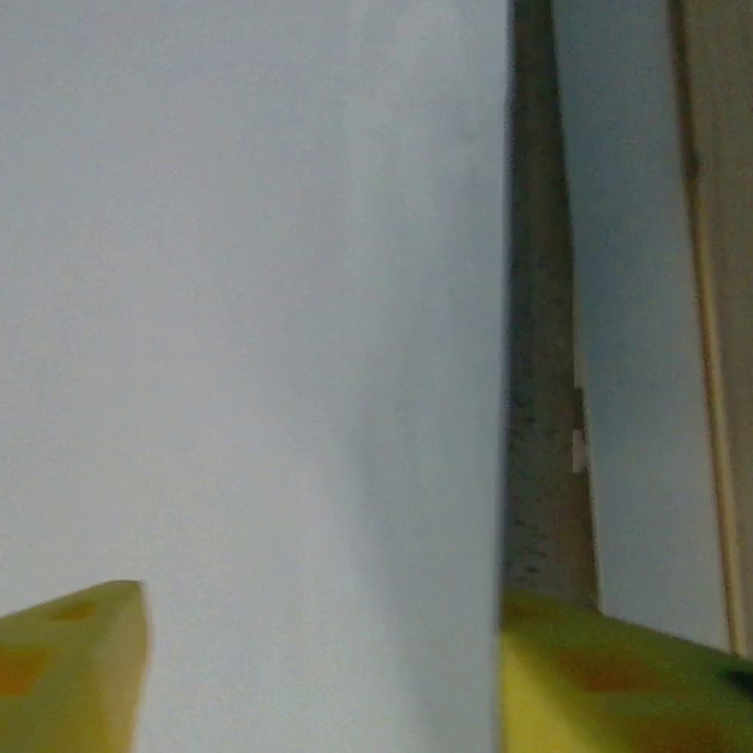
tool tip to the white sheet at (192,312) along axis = 14.0 centimetres
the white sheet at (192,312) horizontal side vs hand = left
